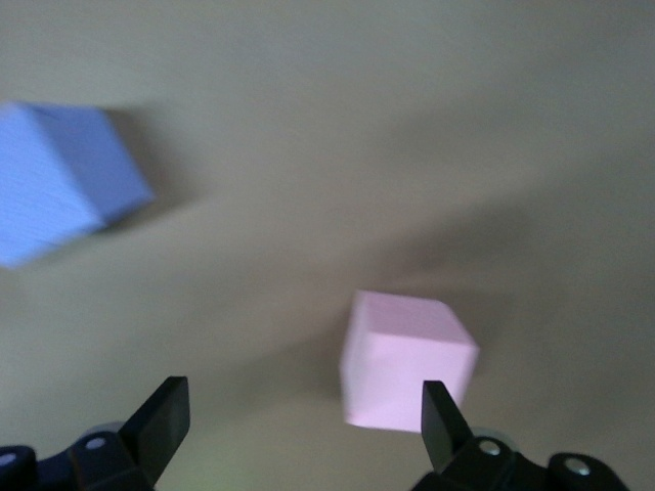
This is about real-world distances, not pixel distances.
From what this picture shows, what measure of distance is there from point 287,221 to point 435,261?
10.2 cm

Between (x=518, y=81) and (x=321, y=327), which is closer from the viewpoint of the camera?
(x=518, y=81)

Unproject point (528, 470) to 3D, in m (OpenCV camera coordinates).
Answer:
(0.052, 0.058, 0.103)

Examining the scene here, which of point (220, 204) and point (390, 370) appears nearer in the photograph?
point (390, 370)

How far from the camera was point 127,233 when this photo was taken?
0.255m

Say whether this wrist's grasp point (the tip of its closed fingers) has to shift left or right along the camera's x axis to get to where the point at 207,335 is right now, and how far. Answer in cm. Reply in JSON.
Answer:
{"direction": "left", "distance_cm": 7.7}

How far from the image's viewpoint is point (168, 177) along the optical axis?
245mm

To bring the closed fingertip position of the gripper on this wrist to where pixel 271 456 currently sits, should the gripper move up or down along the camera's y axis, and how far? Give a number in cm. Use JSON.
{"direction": "down", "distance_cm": 10.3}

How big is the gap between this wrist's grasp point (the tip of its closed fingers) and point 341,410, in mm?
152

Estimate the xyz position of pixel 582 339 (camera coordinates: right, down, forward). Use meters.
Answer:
(0.184, 0.065, 0.287)

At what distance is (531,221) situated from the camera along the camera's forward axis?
25.8 cm

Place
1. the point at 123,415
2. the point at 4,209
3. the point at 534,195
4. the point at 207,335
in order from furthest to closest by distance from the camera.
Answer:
the point at 123,415, the point at 207,335, the point at 534,195, the point at 4,209

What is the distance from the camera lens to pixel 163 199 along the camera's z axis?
24.9cm

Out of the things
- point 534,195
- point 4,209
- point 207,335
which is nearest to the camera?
point 4,209

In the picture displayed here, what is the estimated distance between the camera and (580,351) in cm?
29.0

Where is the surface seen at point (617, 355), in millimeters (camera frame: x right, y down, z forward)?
(213, 78, 292)

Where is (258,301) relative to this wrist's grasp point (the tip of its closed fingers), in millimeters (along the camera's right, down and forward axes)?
(-39, -27, 108)

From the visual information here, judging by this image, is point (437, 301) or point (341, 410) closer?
point (437, 301)

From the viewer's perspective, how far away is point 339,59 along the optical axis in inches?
8.91

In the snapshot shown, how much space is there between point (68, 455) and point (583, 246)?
29.4 centimetres

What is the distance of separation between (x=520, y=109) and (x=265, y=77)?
0.153 metres

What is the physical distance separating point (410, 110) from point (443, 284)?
116 mm

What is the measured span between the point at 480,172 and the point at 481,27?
82 millimetres

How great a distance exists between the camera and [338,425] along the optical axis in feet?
1.004

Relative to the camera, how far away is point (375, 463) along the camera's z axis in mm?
319

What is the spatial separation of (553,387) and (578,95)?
0.683ft

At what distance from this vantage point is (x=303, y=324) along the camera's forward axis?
279 mm
